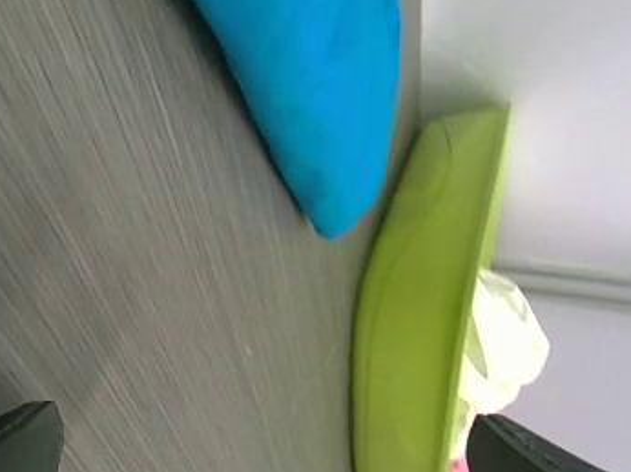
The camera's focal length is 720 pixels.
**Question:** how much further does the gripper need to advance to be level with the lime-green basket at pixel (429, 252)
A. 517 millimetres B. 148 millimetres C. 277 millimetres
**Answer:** C.

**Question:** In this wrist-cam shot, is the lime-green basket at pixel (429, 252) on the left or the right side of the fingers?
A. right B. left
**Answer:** A.

